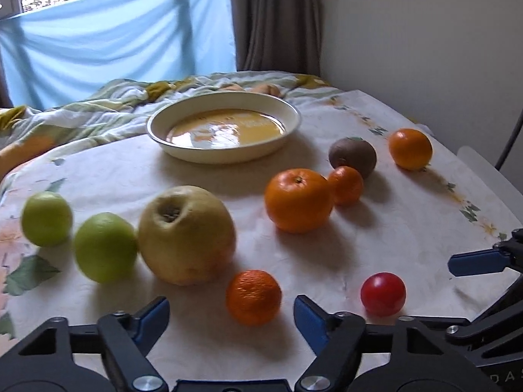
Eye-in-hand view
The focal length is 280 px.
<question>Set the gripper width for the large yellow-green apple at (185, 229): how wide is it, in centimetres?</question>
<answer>I'd put it at 6.5 centimetres.</answer>
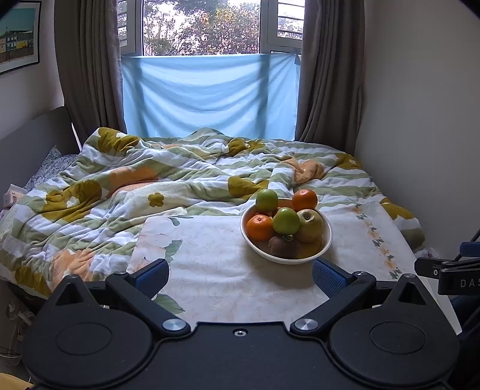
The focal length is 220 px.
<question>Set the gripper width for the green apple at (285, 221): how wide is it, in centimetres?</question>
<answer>I'd put it at 5.3 centimetres.</answer>
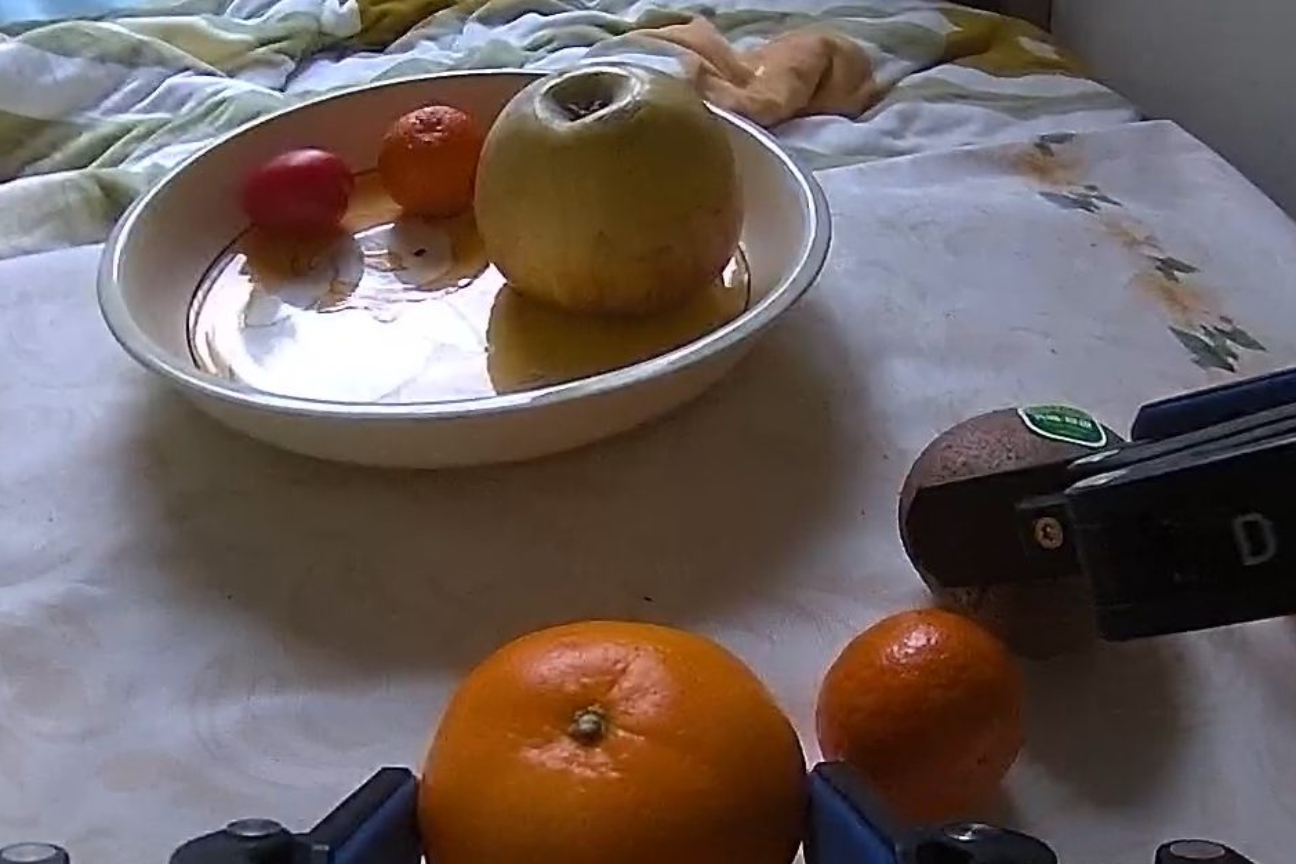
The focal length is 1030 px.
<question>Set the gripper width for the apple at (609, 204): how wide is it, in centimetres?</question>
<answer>I'd put it at 6.7 centimetres.</answer>
